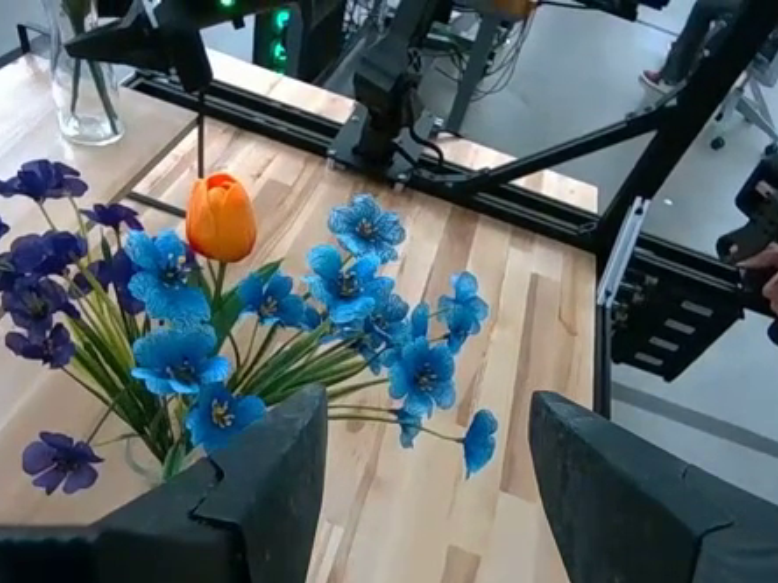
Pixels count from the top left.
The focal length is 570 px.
(1) If the leaf near (232,309) and the green flower stem near (353,417) were packed into a tray keeping their left-to-right order from the photo, which end would the leaf near (232,309) go in, right or left?
Solution: Left.
(2) Going to the green flower stem near (353,417) and then back again, does the gripper move rightward first, in the camera's view?
Solution: No.
(3) To focus on the leaf near (232,309) instead of the green flower stem near (353,417), should a photographer set the lens nearer or farther?
Solution: Nearer.
(4) Does the green flower stem near (353,417) fall short of being as close to the camera as the leaf near (232,309)?
Solution: Yes.
(5) If you push the leaf near (232,309) toward the centre of the photo, on which side of it are you, right or left?
Solution: Left.
